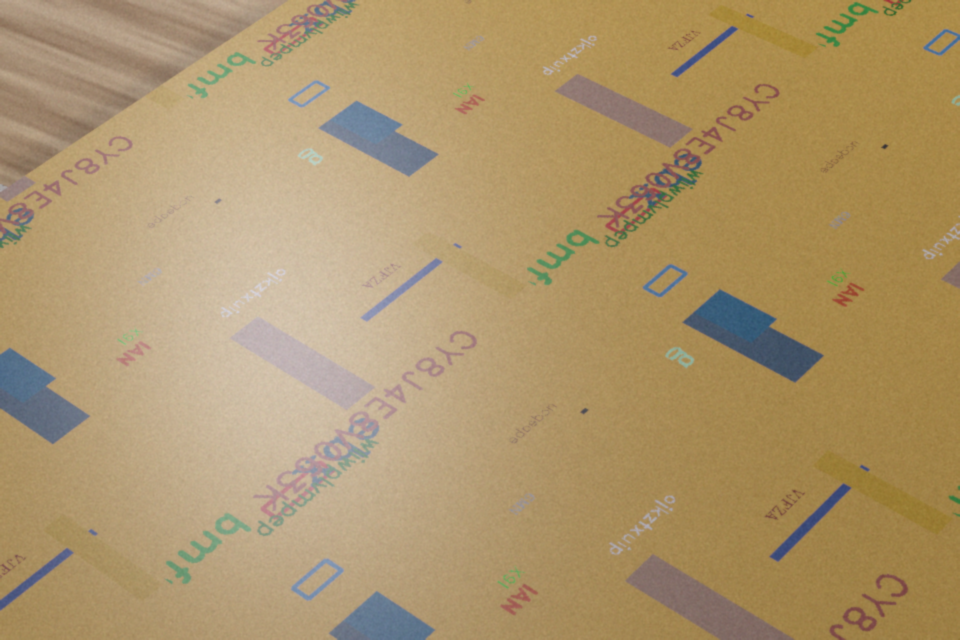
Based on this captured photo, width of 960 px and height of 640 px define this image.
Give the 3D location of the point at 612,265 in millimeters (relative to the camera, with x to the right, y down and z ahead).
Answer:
(24, -10, 414)

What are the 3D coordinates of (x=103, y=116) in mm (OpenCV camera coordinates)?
(-88, -47, 542)

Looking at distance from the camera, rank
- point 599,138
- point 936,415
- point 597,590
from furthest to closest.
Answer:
1. point 599,138
2. point 936,415
3. point 597,590

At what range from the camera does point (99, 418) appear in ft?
1.289

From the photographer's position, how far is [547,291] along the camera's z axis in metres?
0.410

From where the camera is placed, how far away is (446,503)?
375 mm

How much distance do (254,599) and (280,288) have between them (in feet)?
0.235

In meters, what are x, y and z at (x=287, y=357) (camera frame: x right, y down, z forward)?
(-0.033, 0.006, 0.401)

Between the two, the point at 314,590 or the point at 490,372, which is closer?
the point at 314,590

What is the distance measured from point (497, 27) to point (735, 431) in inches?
4.77

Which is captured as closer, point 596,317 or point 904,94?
point 596,317

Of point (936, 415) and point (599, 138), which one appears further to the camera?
point (599, 138)

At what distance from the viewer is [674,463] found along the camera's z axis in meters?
0.378

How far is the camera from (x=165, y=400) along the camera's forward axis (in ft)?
1.297

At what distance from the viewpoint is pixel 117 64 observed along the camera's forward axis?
1.825 ft

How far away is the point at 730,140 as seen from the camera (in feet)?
1.437

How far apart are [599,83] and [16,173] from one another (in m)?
0.149

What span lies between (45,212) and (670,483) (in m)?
0.134

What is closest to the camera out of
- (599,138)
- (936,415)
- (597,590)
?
(597,590)

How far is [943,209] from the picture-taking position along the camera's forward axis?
1.380ft

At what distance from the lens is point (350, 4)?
476 mm

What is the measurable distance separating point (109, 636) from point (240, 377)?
5.8cm

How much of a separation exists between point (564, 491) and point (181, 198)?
104mm
